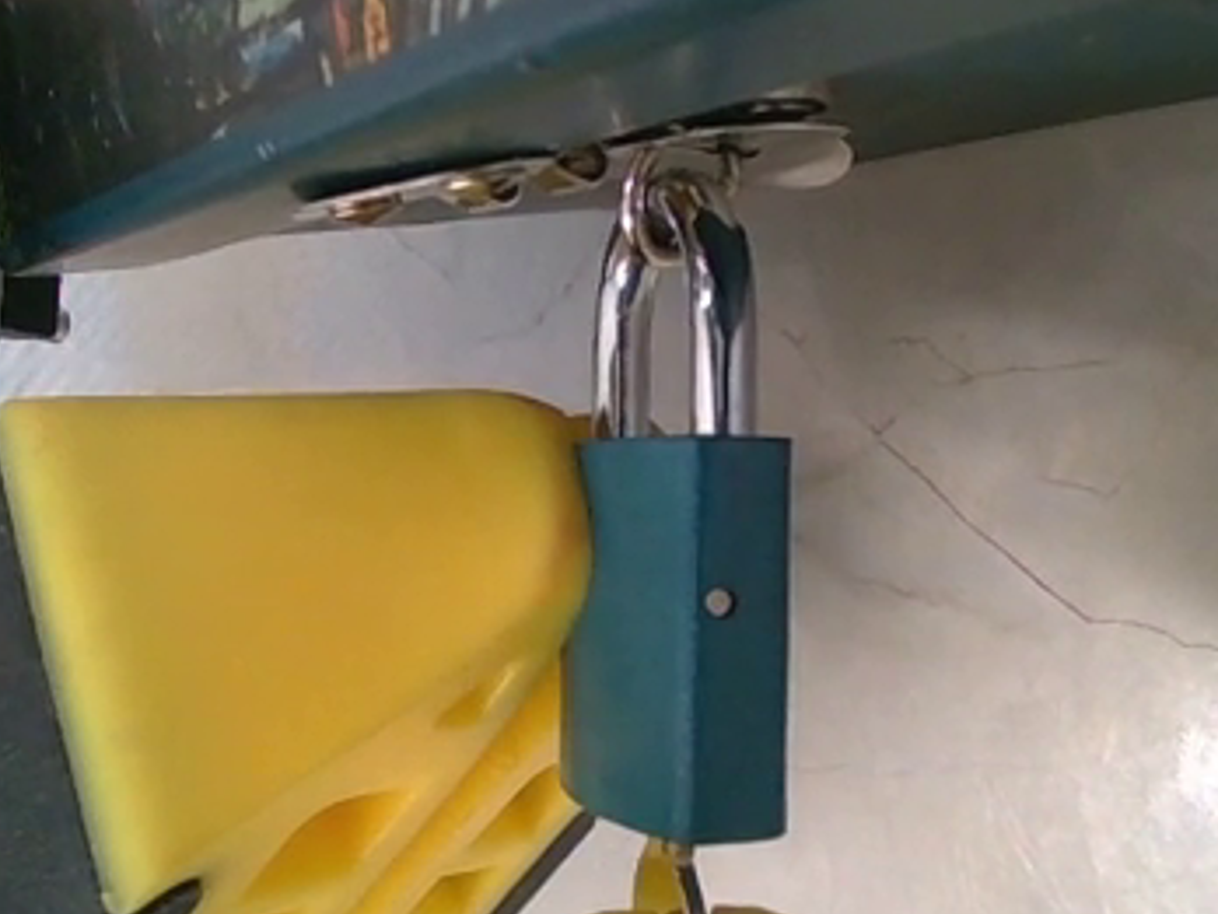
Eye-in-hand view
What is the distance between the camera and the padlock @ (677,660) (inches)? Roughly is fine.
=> 3 in.
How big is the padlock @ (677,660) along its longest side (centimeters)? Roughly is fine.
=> 4 cm.
